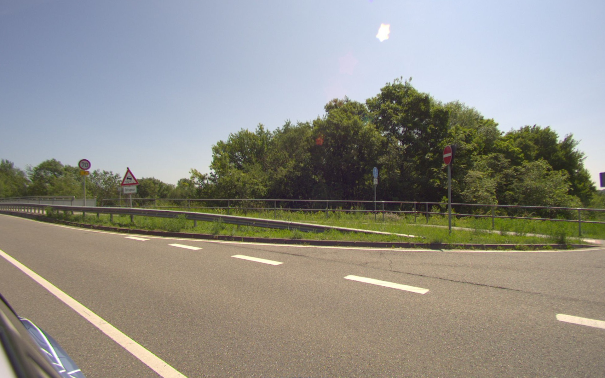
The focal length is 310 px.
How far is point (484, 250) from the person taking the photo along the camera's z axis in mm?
8191

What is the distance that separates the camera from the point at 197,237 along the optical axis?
10.6 m

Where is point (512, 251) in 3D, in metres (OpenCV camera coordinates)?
(5.63, 1.61, 8.23)

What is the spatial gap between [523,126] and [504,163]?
11.7 metres

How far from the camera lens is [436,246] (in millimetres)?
8653

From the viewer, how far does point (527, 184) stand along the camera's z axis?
27.5m

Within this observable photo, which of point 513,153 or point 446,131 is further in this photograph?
point 513,153

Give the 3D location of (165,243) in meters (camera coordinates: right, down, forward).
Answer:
(-4.06, 1.66, 9.63)

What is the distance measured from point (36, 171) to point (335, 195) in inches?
2474

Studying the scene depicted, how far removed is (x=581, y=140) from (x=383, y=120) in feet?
82.8

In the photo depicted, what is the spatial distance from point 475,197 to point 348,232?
796 inches

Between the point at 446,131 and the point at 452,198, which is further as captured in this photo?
the point at 446,131

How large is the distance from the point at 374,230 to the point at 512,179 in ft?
81.2

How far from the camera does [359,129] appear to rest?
27.1 metres

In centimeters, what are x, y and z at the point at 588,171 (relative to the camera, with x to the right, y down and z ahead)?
(3243, -180, 3507)

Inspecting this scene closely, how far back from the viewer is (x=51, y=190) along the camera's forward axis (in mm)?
56468

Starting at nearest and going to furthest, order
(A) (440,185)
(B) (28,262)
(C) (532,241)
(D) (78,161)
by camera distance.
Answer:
(B) (28,262)
(C) (532,241)
(D) (78,161)
(A) (440,185)

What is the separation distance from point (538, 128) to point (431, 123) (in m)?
15.5

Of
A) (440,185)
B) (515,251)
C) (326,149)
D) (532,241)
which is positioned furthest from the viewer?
(326,149)

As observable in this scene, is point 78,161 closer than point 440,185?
Yes

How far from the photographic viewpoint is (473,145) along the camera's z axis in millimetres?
27557

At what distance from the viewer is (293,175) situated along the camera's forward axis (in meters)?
25.1

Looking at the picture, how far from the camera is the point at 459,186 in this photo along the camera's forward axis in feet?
79.7
